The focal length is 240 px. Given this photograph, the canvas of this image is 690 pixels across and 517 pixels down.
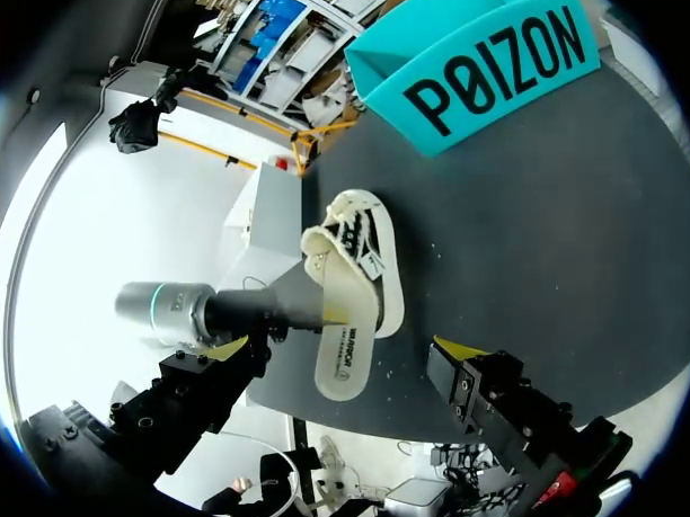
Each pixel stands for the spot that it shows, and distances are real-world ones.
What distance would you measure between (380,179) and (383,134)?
11.6 cm

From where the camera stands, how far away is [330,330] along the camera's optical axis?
11.69 inches

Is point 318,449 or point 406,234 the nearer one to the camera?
point 406,234

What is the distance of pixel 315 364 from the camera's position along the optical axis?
1.462 ft

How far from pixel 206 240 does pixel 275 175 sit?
128.3 centimetres

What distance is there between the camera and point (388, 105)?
0.254 meters

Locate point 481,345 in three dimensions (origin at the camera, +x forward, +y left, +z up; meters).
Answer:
(0.226, -0.156, -0.098)

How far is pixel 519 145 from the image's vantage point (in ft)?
0.740

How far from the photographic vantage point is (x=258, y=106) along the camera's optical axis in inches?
74.29

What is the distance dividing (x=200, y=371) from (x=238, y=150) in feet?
8.180

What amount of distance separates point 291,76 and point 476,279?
2.216 meters

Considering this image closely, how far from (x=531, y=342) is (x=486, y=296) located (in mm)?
79

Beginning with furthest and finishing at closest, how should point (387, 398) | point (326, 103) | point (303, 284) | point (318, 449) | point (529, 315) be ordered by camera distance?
1. point (326, 103)
2. point (318, 449)
3. point (303, 284)
4. point (387, 398)
5. point (529, 315)

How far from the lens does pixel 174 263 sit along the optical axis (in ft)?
4.497

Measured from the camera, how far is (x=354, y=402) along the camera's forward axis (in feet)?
1.123

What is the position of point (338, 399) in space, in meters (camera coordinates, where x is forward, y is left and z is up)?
(0.242, 0.007, -0.163)

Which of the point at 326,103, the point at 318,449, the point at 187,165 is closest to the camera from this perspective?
the point at 318,449

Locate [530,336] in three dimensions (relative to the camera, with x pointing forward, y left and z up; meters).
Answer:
(0.184, -0.195, -0.081)

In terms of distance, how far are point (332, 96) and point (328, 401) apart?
234.0 centimetres

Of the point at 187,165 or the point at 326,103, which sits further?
the point at 326,103

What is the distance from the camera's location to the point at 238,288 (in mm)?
691

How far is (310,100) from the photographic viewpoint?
6.838ft

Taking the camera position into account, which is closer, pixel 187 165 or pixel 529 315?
pixel 529 315
